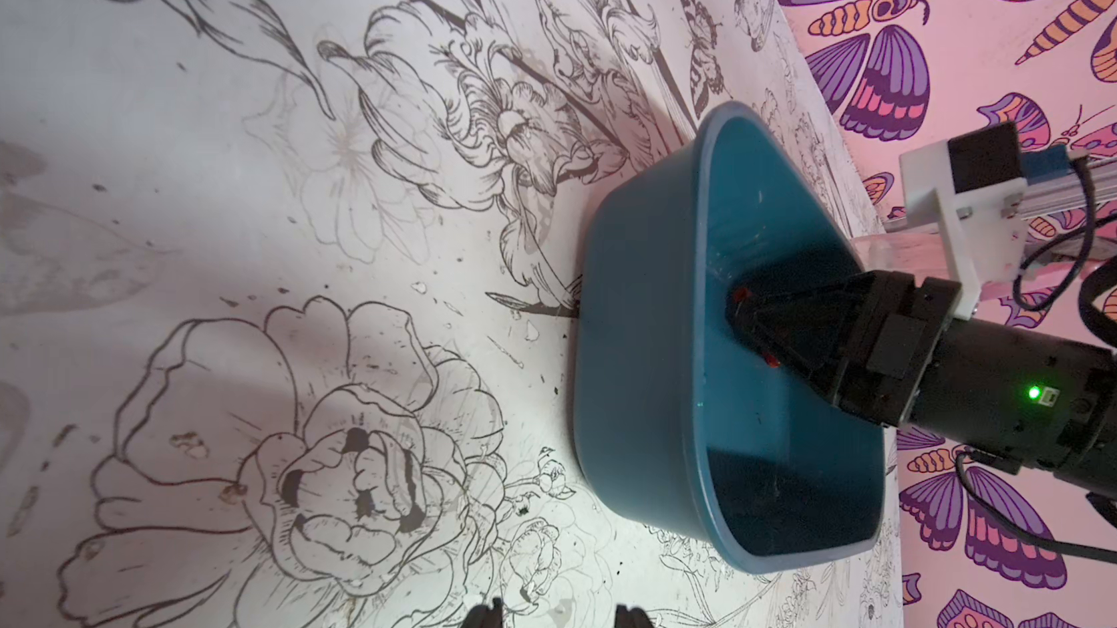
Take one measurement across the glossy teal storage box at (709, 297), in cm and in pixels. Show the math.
Physical size ~ 13.4 cm
Opposite edges: (688, 145), (747, 571)
Size in pixels = sqrt((747 - 688)**2 + (571 - 145)**2) = 430 px
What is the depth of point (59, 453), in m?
0.09
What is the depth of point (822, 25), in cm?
45.2
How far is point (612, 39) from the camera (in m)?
0.23
